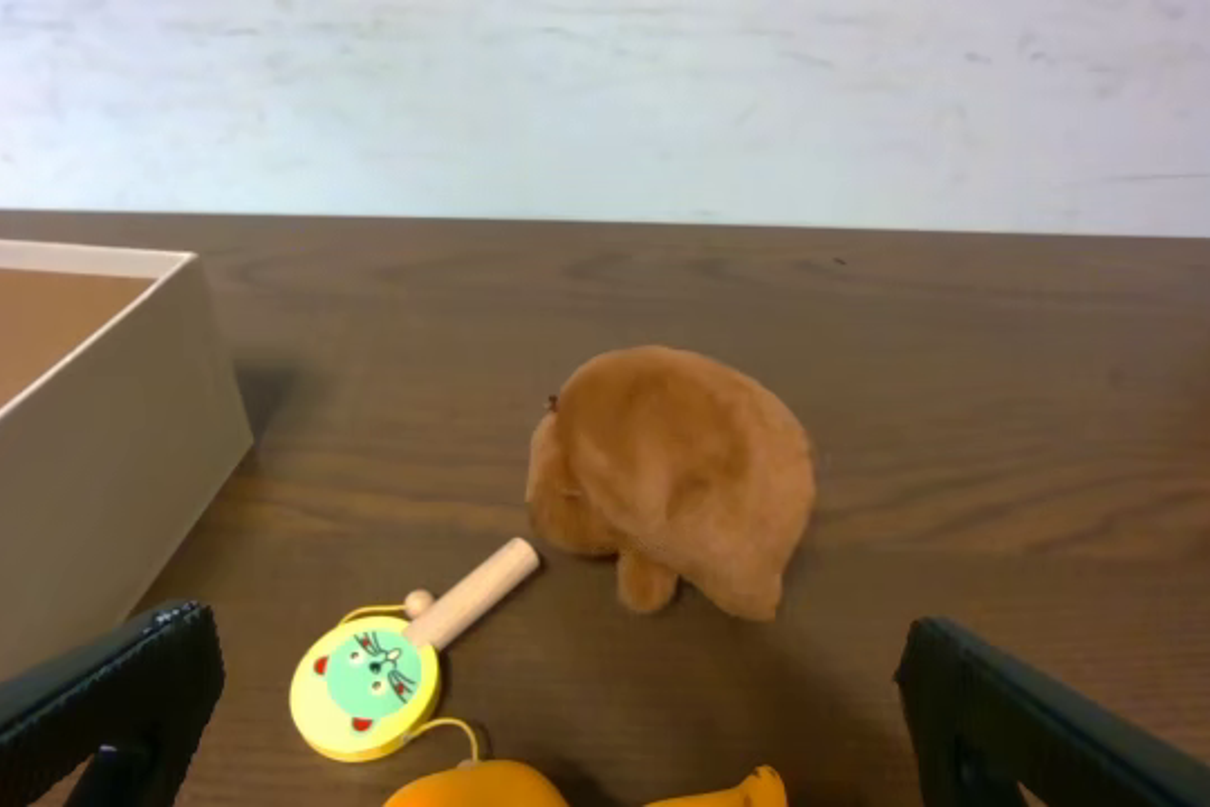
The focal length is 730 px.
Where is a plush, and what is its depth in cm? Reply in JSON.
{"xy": [673, 471], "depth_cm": 24.5}
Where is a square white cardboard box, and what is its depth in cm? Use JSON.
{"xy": [25, 503], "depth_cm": 23.0}
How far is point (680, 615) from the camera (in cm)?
27.7
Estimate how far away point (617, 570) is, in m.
0.293
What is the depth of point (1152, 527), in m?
0.313
